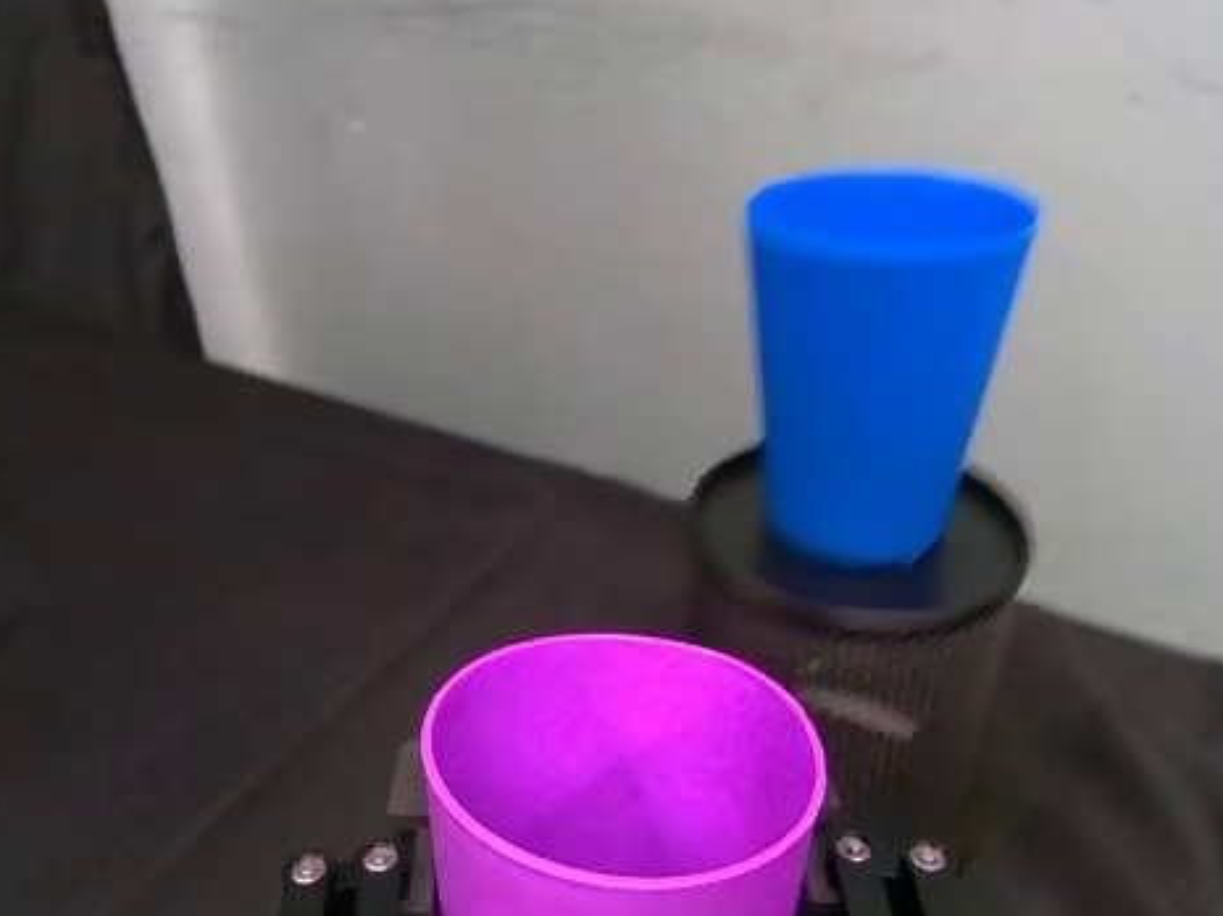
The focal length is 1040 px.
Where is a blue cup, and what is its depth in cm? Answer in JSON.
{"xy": [887, 267], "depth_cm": 20.3}
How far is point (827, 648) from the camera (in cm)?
23.5
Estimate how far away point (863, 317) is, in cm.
21.1
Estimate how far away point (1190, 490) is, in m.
0.606
